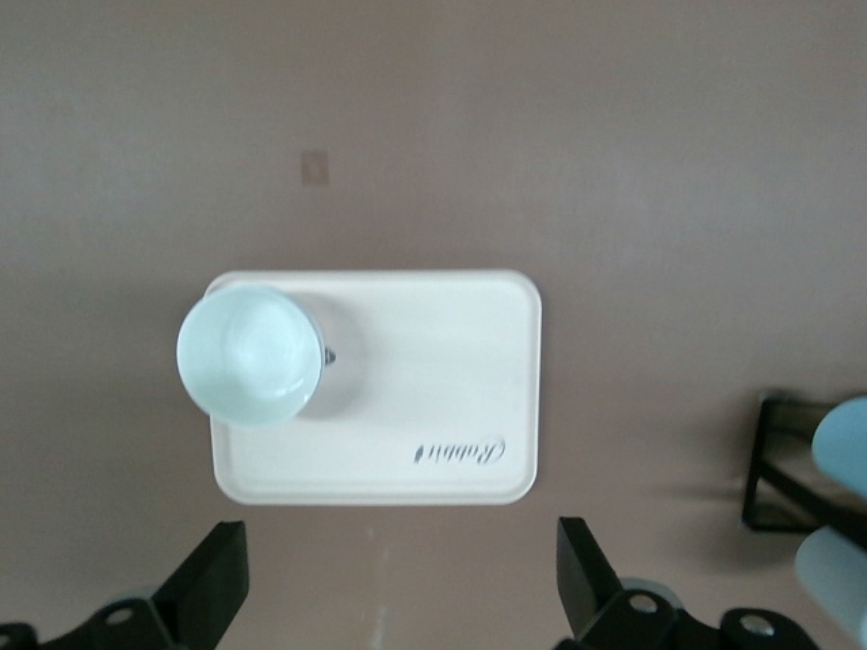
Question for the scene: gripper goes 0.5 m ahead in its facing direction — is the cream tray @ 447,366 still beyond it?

no

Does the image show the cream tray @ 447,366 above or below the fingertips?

above

